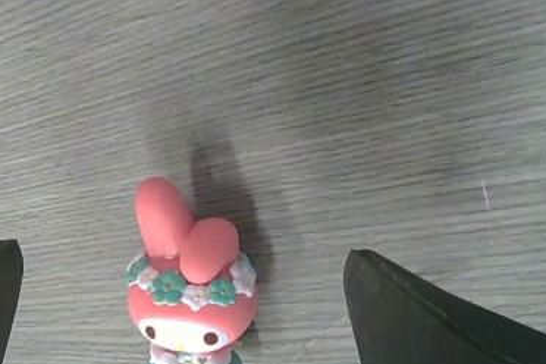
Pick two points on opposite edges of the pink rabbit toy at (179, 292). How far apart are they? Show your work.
Physical size ≈ 4.1 cm
Opposite edges: (128, 292), (256, 292)
Size in pixels = 256 - 128 = 128 px
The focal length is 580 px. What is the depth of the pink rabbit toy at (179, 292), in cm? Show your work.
Distance = focal length · physical size / size in pixels = 580 · 4.1 / 128 = 18.6 cm
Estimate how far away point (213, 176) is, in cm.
19.9
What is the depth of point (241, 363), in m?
0.223
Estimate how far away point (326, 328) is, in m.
0.201
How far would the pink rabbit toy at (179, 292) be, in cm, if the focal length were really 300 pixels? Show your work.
Distance = focal length · physical size / size in pixels = 300 · 4.1 / 128 = 9.6 cm
